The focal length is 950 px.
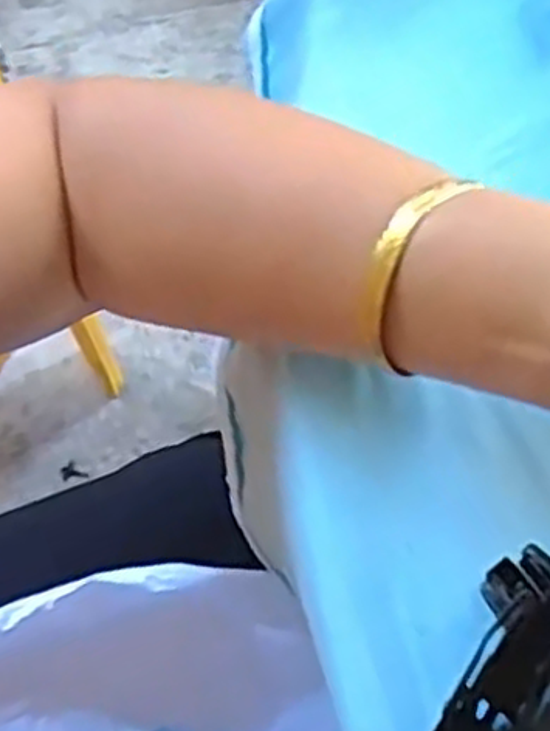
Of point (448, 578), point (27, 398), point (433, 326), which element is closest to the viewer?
point (433, 326)

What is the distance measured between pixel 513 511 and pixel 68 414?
964mm

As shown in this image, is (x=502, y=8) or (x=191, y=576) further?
(x=191, y=576)

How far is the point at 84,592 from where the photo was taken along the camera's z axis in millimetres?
410

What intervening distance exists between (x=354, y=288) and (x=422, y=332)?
2.1cm

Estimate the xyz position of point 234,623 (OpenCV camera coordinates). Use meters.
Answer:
(-0.015, 0.108, 0.436)

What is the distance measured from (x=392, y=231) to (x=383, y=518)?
0.285 ft

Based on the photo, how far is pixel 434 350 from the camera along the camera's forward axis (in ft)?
0.789

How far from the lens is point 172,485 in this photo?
0.650 metres

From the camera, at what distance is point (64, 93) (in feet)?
0.981

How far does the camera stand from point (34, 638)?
1.348 ft

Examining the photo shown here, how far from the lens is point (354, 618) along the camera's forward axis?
278mm

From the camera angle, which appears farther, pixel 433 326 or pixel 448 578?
pixel 448 578

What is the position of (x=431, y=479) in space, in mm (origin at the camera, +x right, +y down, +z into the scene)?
(45, 32, 280)

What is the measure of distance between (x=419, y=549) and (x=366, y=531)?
0.63 inches

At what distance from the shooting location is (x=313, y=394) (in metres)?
0.290

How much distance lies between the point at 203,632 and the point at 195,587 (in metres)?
0.030

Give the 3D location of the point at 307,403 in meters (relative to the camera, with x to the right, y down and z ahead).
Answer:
(0.010, 0.011, 0.291)

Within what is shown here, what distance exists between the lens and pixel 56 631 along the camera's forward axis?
41.2 centimetres

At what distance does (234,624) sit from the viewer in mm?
436

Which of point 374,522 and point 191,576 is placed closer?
point 374,522

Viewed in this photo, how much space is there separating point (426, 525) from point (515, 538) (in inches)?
0.98

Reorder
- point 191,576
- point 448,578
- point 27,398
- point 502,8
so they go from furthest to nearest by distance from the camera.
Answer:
point 27,398, point 191,576, point 502,8, point 448,578
